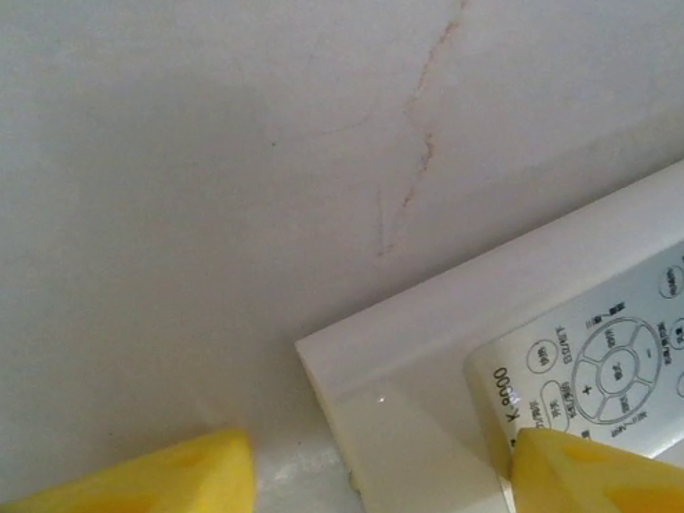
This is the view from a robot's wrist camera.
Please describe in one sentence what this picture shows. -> Two yellow gripper fingers are positioned above a pale surface with a thin brownish line, near a white object and a silver panel with printed buttons.
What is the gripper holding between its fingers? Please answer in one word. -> Nothing
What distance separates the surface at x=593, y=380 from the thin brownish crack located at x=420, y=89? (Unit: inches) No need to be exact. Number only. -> 2
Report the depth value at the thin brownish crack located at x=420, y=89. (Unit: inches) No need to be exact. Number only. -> 4
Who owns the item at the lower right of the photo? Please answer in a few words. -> The photo cannot tell.
